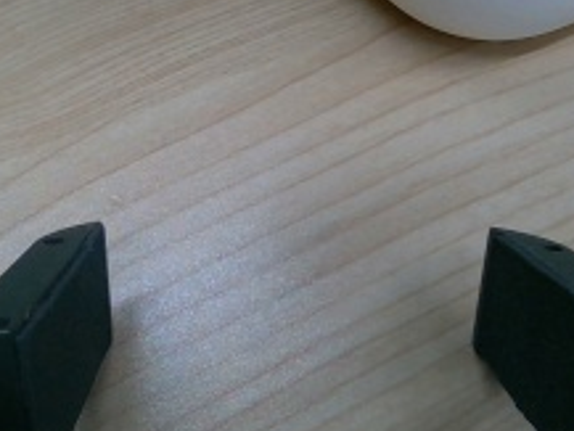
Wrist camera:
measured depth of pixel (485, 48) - 14.9 cm
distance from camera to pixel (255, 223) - 11.8 cm
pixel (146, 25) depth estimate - 14.5 cm
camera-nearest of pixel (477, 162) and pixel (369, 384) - Pixel (369, 384)
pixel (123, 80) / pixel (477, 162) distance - 8.4 cm
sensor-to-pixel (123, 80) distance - 13.5 cm
